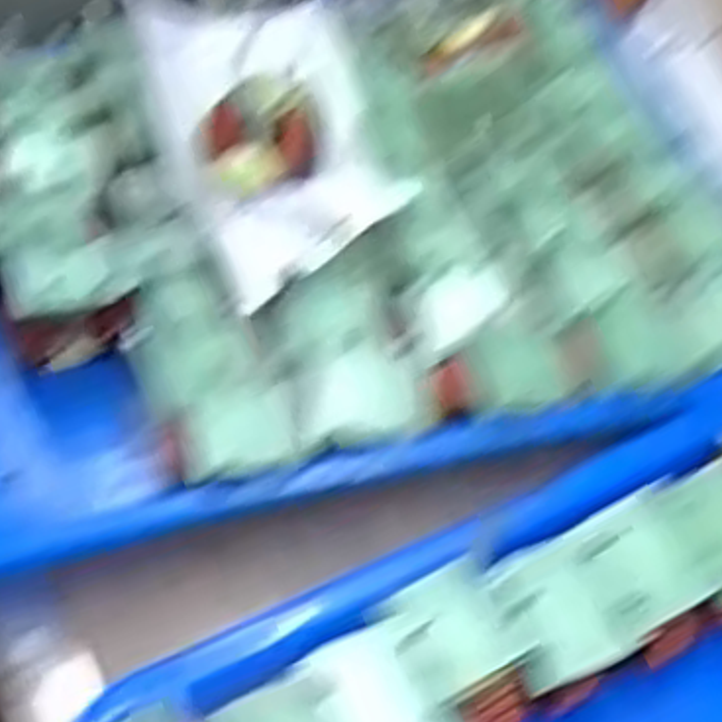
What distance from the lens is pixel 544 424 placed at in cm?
40.3

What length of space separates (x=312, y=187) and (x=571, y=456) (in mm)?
126

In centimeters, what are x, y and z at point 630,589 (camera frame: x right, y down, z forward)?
(7.3, 6.2, 35.5)

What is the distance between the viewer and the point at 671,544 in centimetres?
36.2

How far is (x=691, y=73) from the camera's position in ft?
1.870

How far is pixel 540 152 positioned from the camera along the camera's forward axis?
0.464 m

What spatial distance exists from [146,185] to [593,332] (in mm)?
162

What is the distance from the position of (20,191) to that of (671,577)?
9.91 inches

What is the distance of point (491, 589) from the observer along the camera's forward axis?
1.137 ft

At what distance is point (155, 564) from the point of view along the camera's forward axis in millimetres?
399

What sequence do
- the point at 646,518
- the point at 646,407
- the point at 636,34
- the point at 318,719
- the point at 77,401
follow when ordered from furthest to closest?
the point at 636,34
the point at 77,401
the point at 646,407
the point at 646,518
the point at 318,719

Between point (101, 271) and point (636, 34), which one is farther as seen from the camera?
point (636, 34)

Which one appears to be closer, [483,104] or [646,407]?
[646,407]

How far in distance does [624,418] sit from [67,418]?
190mm

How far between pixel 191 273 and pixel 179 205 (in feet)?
0.094

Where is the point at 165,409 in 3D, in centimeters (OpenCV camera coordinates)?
(-6.2, 1.5, 40.3)

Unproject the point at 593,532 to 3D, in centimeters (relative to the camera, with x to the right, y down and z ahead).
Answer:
(6.5, 4.8, 36.3)

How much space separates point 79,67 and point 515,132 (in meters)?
0.169

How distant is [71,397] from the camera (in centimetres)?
44.9

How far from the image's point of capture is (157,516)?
14.96 inches

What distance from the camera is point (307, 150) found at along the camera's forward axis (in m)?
0.435

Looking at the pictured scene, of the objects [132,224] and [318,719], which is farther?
[132,224]

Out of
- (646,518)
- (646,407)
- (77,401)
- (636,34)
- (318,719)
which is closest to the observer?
(318,719)
